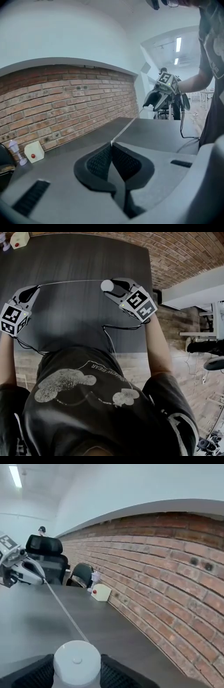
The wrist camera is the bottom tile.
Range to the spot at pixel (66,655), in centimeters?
7.7 cm

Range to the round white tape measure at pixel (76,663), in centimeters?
7.4 cm

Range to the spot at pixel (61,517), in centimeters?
248.9 cm

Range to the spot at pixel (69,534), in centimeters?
210.5 cm

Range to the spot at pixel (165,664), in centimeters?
37.3 cm

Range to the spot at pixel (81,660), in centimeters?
7.8 cm

